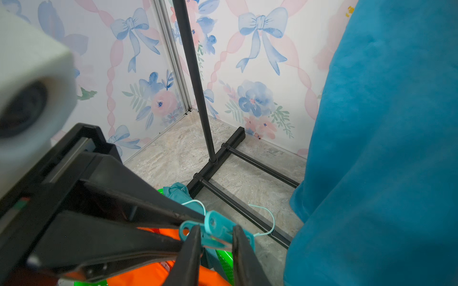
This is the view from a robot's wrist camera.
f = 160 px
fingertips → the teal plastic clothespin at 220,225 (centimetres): 0.4
